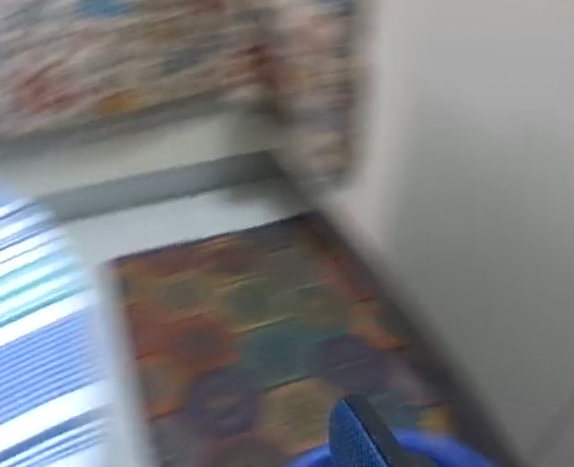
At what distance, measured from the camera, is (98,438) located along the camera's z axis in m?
0.200

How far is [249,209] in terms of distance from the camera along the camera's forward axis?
3.814ft

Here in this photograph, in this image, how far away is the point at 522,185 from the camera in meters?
0.525

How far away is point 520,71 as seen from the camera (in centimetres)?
48.3

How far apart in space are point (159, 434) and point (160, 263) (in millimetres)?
393

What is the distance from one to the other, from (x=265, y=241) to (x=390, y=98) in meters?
0.450

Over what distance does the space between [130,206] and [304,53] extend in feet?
1.838

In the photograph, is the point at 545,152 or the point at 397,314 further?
the point at 397,314

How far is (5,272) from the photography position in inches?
11.25

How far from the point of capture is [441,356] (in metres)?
0.734

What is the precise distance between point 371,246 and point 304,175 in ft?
0.888

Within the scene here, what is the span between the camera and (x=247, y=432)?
699 mm

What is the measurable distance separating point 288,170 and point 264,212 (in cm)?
13.9

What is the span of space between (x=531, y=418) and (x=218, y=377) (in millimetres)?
472

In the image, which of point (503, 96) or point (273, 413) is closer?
point (503, 96)

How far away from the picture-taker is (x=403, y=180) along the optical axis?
2.462 feet

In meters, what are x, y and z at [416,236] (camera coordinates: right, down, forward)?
(0.193, 0.003, 0.745)

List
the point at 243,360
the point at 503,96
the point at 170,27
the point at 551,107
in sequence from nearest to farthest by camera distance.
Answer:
the point at 551,107
the point at 503,96
the point at 243,360
the point at 170,27

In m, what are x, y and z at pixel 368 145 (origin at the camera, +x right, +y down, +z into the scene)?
(0.135, -0.139, 0.818)

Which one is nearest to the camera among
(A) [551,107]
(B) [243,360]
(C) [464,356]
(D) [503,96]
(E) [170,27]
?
(A) [551,107]

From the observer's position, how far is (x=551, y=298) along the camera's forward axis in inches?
20.05

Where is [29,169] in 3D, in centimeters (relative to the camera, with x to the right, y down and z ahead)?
(-52.6, -14.0, 96.3)
